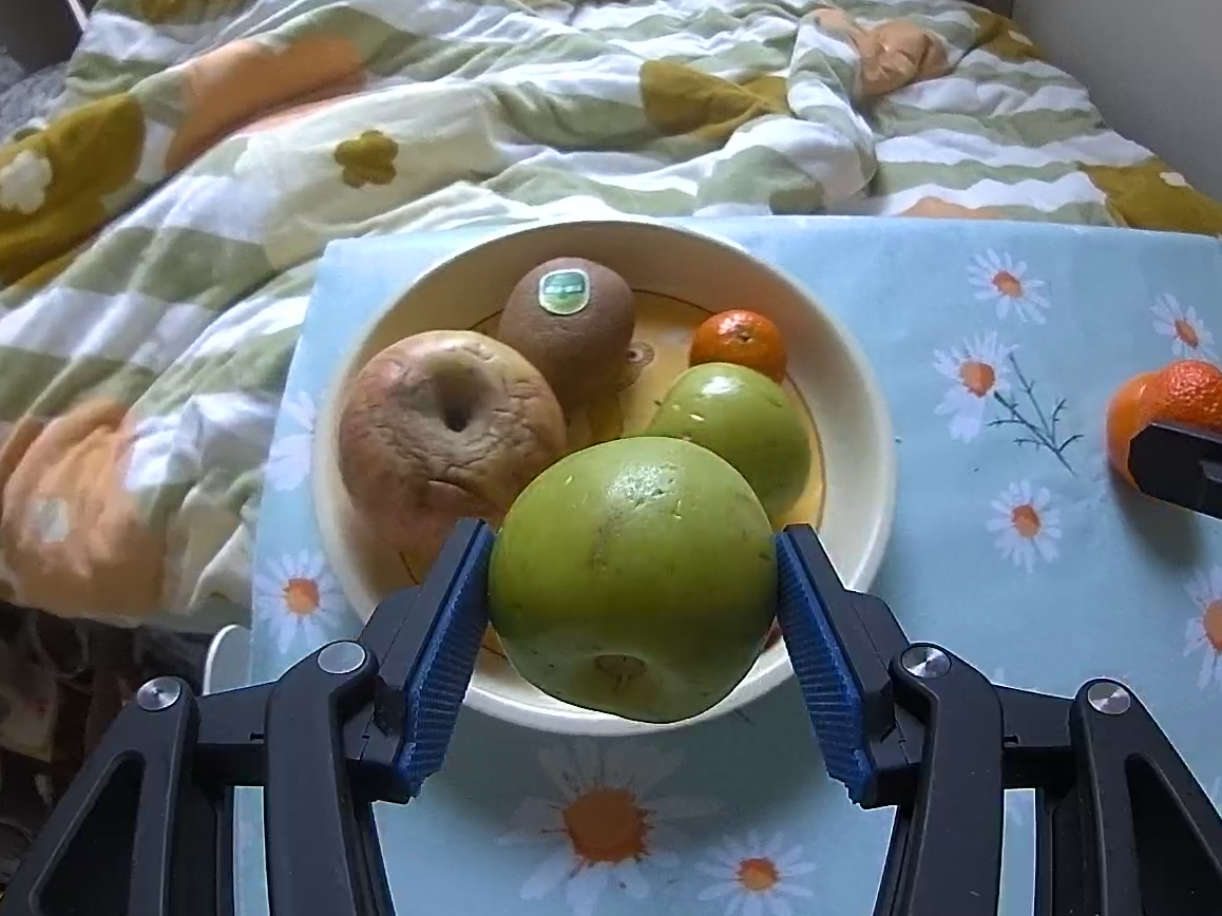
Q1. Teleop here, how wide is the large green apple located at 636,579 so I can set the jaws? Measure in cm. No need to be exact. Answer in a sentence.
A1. For the large green apple located at 636,579, the width is 5 centimeters.

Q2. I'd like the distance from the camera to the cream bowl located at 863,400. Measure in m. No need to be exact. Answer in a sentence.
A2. Looking through the camera, the cream bowl located at 863,400 is about 0.22 meters away.

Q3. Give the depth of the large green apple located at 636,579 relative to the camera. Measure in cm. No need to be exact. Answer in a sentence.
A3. The large green apple located at 636,579 has a depth from the camera of 9 centimeters.

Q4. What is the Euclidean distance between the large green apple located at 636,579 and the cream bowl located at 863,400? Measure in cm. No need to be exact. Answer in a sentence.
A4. The vector from the large green apple located at 636,579 to the cream bowl located at 863,400 has a length of 16 centimeters.

